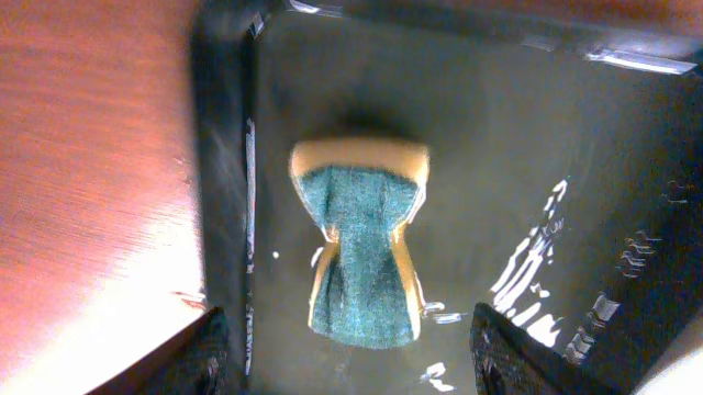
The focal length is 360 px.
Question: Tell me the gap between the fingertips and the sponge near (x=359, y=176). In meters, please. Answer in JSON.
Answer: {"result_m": 0.063}

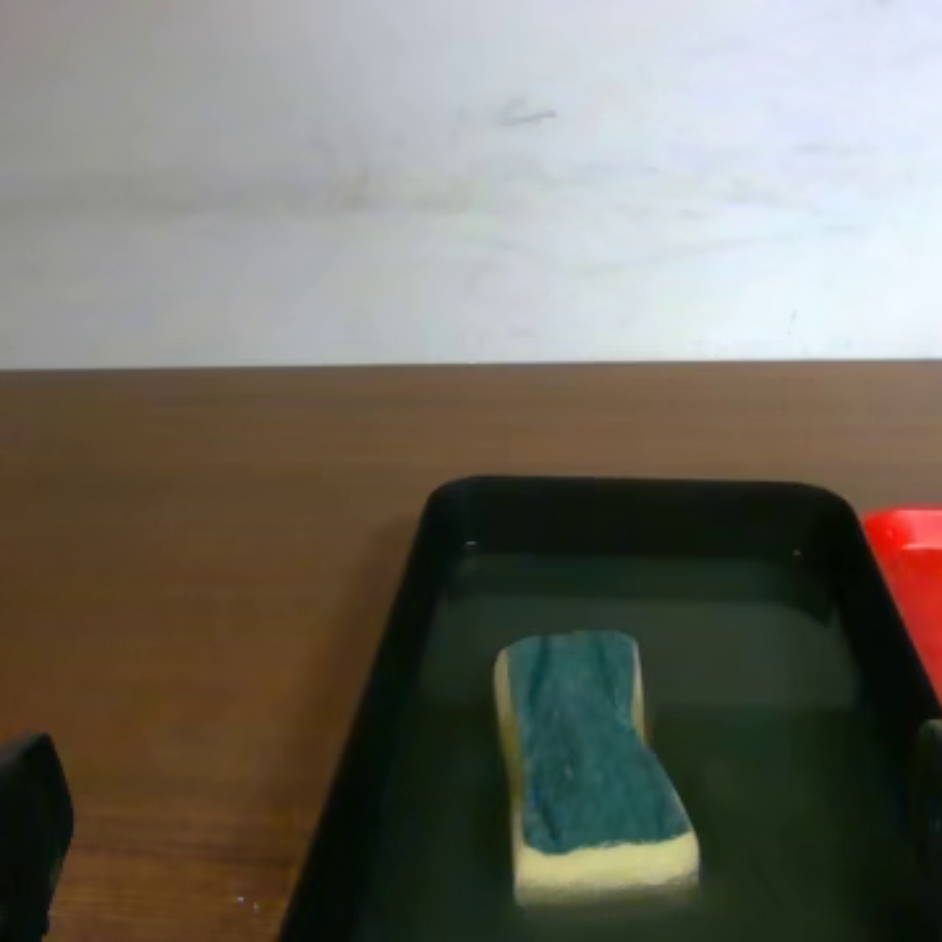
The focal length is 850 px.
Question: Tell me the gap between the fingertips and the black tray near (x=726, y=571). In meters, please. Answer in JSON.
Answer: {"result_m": 0.314}

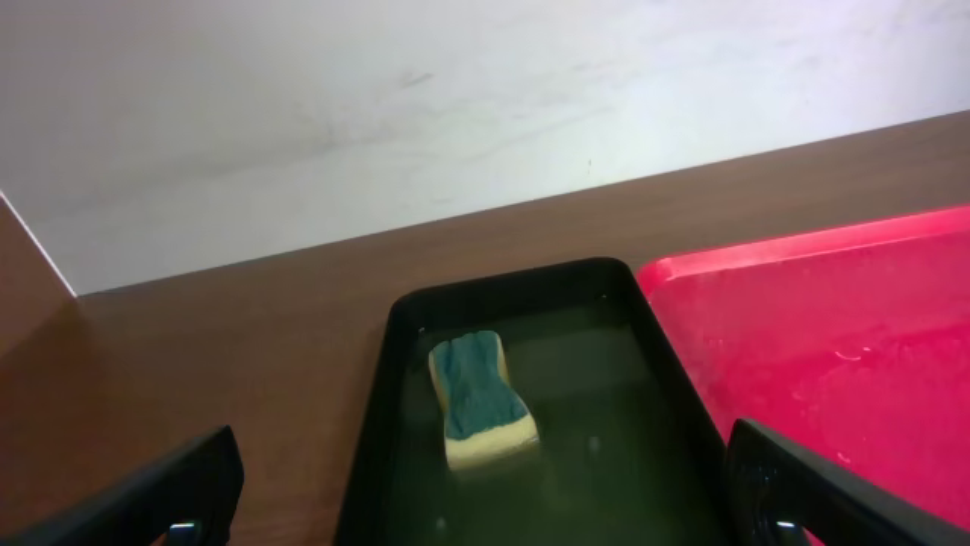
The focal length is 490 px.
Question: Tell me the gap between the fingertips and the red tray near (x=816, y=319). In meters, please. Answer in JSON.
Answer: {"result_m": 0.334}

